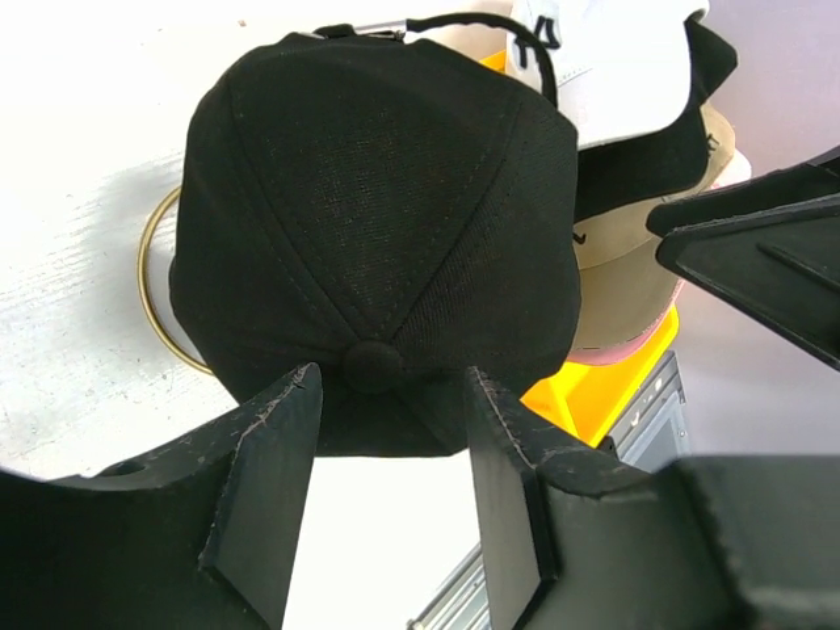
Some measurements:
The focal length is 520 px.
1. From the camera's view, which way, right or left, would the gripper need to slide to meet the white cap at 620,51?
Right.
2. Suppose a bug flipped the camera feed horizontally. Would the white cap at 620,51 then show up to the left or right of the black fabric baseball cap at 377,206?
Left.
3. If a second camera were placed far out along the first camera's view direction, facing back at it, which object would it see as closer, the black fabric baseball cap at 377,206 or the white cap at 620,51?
The white cap.
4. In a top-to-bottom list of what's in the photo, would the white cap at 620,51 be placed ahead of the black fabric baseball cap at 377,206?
Yes.
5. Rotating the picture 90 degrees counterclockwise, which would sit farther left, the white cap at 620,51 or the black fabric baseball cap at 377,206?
The white cap.
